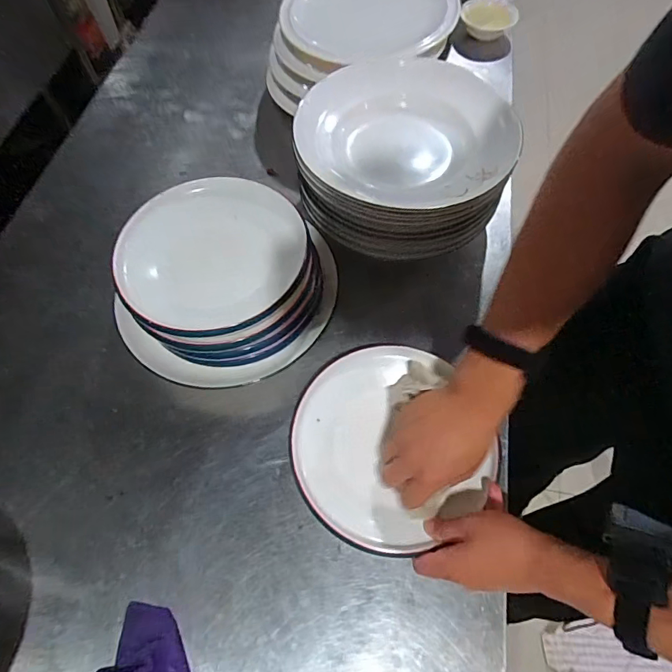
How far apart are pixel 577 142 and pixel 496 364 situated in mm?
198

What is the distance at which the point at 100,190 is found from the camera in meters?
0.74

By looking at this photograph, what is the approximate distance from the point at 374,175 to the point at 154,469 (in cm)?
47.7

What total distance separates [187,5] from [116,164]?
53.4cm

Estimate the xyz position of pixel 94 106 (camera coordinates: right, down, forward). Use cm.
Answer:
(-47.3, -45.1, 85.7)

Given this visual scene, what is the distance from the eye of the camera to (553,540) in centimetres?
37.2

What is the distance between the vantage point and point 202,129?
81.6cm

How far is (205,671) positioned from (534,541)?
34.5 centimetres

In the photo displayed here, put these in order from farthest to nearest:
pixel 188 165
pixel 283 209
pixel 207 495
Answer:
pixel 188 165
pixel 283 209
pixel 207 495

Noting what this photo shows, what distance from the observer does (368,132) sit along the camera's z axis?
631mm

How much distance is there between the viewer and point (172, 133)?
80.8 centimetres

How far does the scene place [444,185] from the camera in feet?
1.88

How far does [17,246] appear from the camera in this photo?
0.67 m

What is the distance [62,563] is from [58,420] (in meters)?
0.17

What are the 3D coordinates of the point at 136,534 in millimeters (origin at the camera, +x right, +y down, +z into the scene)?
(-229, 228, 501)

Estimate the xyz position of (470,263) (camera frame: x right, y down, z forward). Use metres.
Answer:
(0.202, -0.109, 0.656)

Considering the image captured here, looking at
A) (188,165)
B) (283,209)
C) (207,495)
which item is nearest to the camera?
(207,495)

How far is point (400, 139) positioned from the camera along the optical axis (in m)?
0.63

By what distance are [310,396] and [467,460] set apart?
0.640 feet

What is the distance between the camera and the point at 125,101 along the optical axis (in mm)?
851

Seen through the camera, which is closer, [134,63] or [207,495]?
[207,495]

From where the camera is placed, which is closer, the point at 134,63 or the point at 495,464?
the point at 495,464
